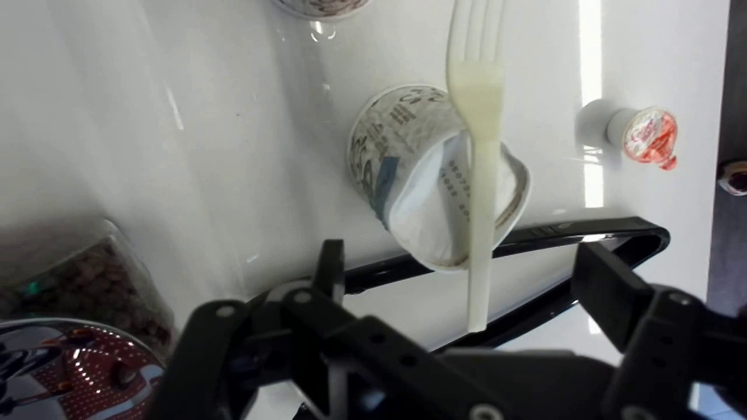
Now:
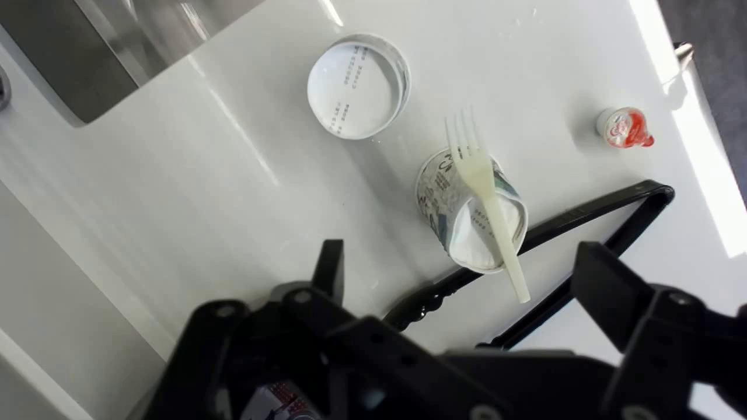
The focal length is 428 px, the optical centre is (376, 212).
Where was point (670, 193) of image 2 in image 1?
[665, 240]
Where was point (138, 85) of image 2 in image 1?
out of view
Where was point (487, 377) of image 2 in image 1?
on the gripper
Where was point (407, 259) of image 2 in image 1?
[308, 226]
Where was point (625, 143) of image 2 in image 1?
[643, 156]
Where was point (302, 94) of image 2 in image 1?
out of view
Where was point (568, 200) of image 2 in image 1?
[540, 213]
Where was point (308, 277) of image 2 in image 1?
[147, 211]
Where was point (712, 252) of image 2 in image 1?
hidden
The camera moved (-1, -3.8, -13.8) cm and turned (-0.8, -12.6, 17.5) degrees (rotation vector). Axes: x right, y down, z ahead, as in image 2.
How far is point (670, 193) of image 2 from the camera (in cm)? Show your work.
Same point in image 1: (665, 240)
Lens distortion: small
Corrected for the turn = (665, 240) rotated by (0.8, 12.6, -17.5) degrees = (820, 117)
Parallax in x = 820 - 670 = 150 px
Pixels from centre = 820 - 376 = 444 px
Depth = (focal length · move right - pixels from centre · move ahead) / parallax = (428 · (-1) - 444 · (-13.8)) / 150 = (-428 - (-6127.2)) / 150 = 5699.2 / 150 = 38.0 cm
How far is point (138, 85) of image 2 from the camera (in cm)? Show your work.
Same point in image 1: out of view, so can't triangulate
Depth ≈ 38.9 cm
